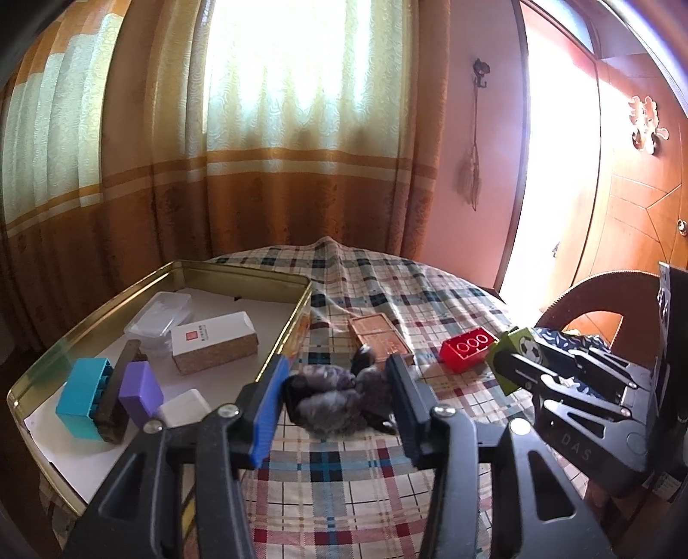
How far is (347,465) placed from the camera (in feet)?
0.498

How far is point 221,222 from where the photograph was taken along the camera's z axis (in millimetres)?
638

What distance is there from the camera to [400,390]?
0.091m

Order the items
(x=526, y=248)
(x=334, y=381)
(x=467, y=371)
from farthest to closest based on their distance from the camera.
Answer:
(x=526, y=248)
(x=467, y=371)
(x=334, y=381)

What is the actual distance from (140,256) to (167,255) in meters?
0.087

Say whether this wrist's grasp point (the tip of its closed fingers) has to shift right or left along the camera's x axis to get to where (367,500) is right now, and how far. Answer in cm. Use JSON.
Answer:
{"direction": "right", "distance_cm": 2.0}

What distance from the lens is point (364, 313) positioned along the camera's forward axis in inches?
12.46

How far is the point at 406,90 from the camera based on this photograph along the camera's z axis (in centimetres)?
50.6

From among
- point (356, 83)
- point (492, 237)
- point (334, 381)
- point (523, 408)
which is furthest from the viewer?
point (492, 237)

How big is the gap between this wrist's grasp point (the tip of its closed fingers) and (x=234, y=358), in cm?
12.5

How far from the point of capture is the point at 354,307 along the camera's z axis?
0.329 m

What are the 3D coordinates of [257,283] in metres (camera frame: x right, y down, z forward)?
(-0.091, -0.012, 0.297)

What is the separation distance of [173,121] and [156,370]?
26.51 inches

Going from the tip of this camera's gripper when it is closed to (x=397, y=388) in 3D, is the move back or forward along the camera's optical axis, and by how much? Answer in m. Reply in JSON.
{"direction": "back", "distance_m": 0.037}

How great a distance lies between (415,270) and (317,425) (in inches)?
13.75

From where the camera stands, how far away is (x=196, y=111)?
1.574 ft

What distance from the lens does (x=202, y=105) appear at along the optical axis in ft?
1.572

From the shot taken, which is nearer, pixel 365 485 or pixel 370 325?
pixel 365 485

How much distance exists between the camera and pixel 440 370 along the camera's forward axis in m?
0.234

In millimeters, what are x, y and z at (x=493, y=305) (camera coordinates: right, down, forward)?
(225, 17, 329)

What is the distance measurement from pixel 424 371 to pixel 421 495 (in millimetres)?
124

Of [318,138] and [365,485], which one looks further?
[318,138]

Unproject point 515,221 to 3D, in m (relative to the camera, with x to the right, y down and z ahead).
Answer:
(0.754, -0.305, 0.890)

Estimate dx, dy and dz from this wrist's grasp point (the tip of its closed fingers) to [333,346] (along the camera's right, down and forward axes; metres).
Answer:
(-0.002, 0.018, 0.131)

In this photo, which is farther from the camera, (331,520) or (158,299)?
(158,299)

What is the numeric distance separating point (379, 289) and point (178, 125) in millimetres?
674

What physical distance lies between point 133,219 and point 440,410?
77.9cm
